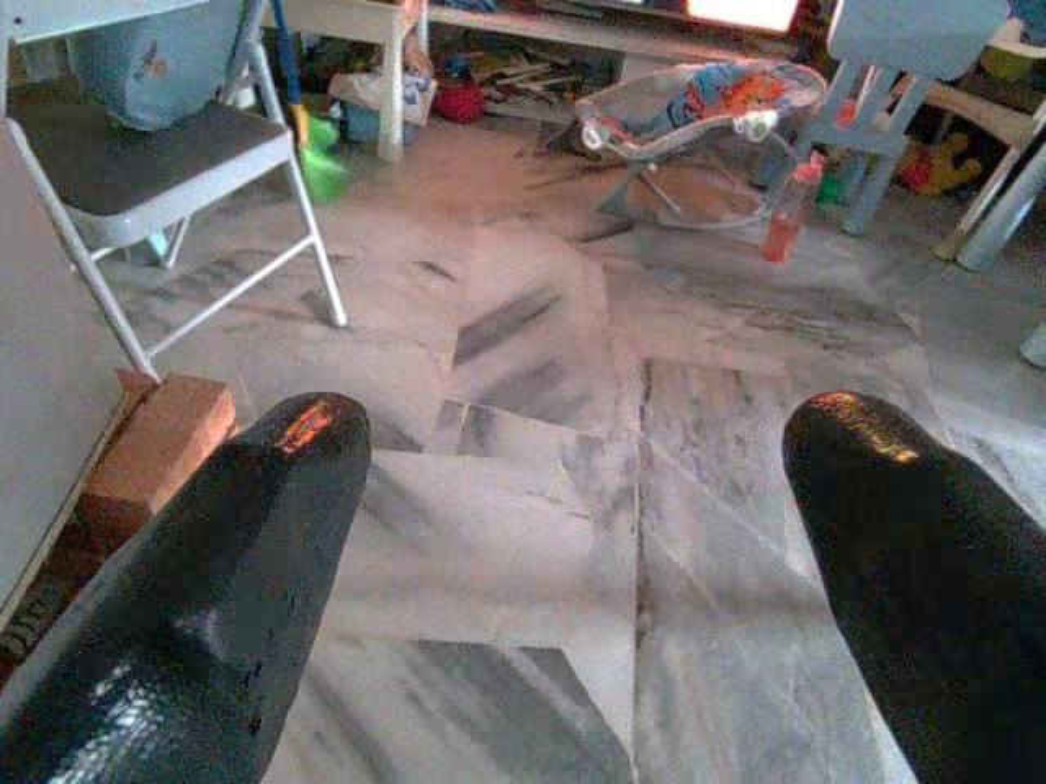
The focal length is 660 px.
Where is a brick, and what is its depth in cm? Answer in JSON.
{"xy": [187, 417], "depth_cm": 82.3}
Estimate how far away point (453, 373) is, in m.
1.228
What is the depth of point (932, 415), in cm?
135.0
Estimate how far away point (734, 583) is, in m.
0.981
